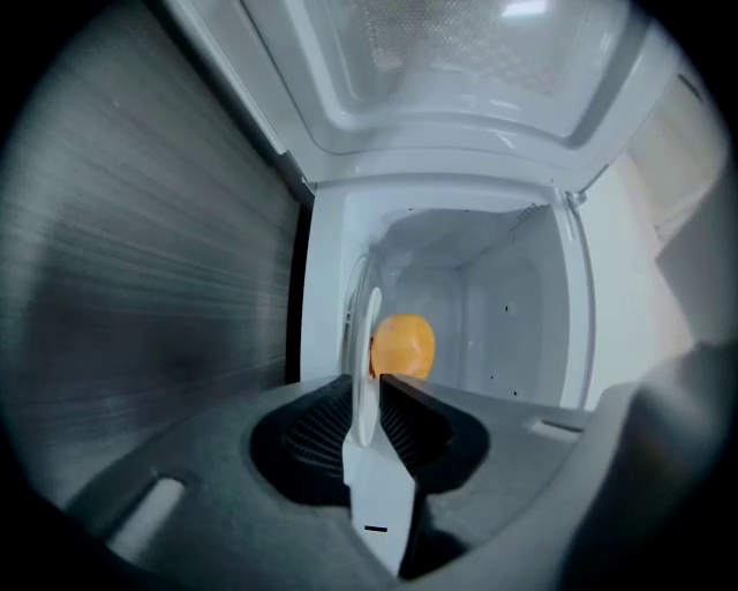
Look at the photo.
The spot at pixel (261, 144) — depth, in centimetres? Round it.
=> 8
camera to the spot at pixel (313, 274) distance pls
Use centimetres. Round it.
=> 12
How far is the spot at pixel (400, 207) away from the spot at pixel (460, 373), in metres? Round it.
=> 0.34
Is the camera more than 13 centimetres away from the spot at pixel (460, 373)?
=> Yes.
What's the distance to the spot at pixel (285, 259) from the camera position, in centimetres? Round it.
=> 13
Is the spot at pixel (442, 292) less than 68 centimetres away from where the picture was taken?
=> Yes.
